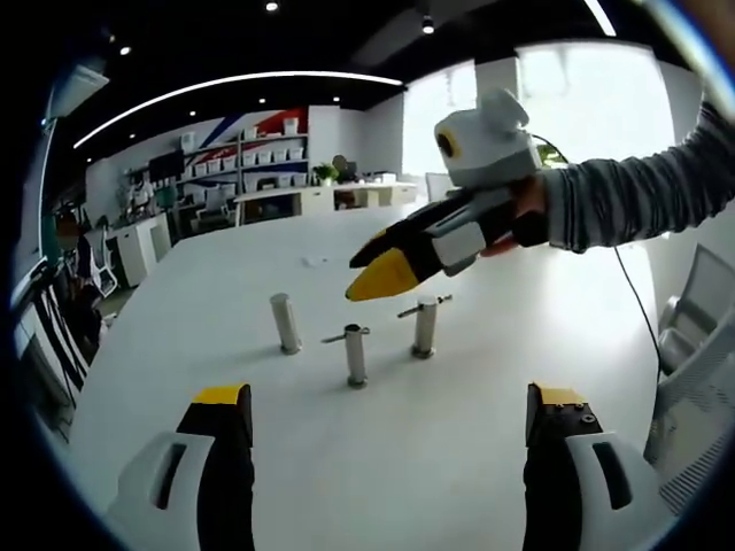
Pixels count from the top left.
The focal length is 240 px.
Is the surface at (381,145) less than 9 m away from where the picture was taken? -> yes
ok so the surface at (550,123) and the surface at (426,354), which one is further away from the camera in this shot -> the surface at (550,123)
How far apart, point to point, are the surface at (451,219) and the surface at (195,146)? -> 6.13 m
Of the surface at (195,146) and the surface at (451,219), which lies nearer to the camera? -> the surface at (451,219)
Estimate how far from the lens the surface at (385,203) is. -> 3.39 m
Can you tell how far the surface at (380,100) is from the camera? -> 4.24 m
